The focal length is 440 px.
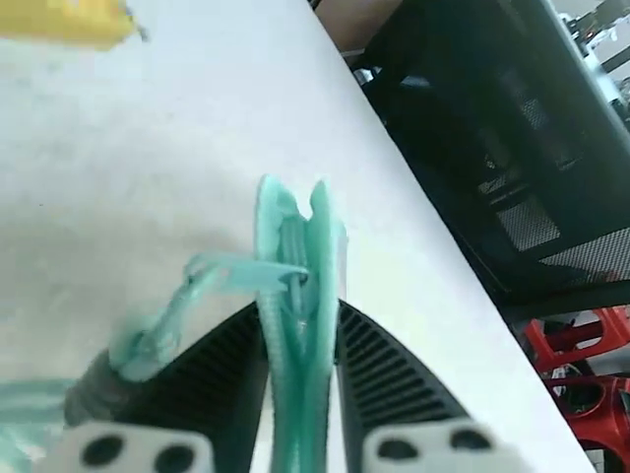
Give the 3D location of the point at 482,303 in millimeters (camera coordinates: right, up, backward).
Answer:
(172, -72, -486)

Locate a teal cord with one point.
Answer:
(202, 286)

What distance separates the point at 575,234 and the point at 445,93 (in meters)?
0.23

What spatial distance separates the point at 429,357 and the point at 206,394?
0.33 metres

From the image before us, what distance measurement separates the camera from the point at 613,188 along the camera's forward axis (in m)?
0.44

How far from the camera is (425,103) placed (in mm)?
610

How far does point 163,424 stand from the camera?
8.3cm

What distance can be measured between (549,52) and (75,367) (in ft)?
1.53

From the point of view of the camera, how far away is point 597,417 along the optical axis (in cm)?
152.5

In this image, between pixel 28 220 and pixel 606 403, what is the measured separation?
1810 millimetres

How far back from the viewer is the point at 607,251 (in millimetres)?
497

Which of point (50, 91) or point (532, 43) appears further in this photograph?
point (532, 43)

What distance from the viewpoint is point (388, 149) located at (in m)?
0.49

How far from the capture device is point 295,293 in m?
0.13

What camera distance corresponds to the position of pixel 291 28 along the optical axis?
46.9cm

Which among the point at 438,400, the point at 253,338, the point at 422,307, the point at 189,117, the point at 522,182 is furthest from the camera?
the point at 522,182

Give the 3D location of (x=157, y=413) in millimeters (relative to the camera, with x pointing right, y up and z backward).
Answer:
(-32, -33, -85)

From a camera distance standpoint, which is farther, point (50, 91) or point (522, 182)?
point (522, 182)
